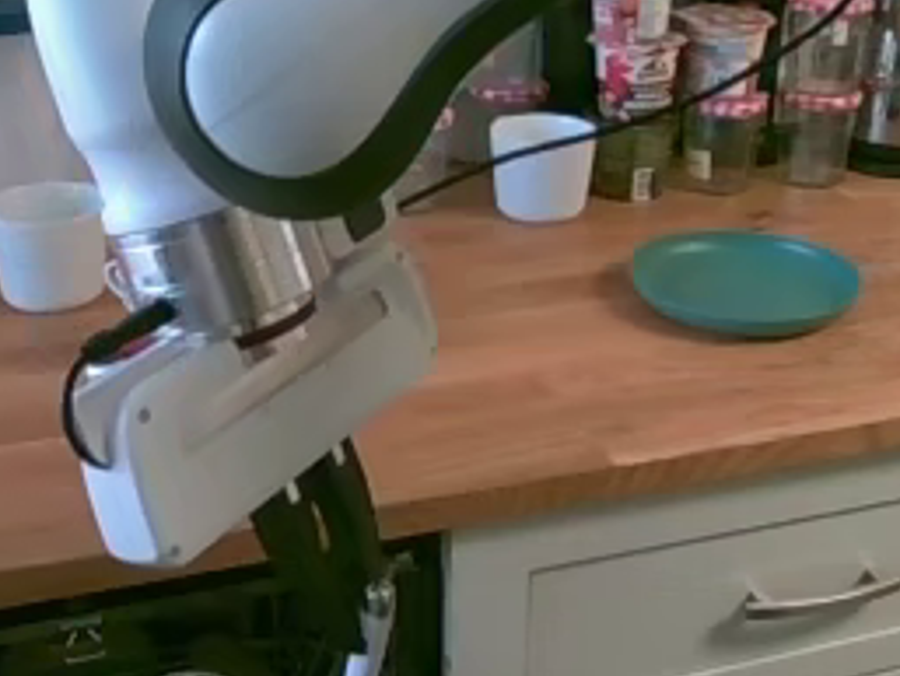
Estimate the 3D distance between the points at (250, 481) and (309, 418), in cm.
4.4
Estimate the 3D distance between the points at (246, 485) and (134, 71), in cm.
17.6
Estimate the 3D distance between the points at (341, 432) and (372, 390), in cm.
2.8
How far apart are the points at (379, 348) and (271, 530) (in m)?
0.10
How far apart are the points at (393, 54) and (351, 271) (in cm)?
19.8
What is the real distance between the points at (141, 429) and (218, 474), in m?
0.04
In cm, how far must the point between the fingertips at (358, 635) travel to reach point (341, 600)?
3.3
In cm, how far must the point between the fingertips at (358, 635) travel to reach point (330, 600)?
3.8
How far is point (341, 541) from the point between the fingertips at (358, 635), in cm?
4.9
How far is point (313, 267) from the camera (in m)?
0.59
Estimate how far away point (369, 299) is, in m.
0.65
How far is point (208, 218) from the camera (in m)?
0.56
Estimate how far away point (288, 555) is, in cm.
62.8
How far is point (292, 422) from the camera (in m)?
0.61
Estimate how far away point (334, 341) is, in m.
0.63
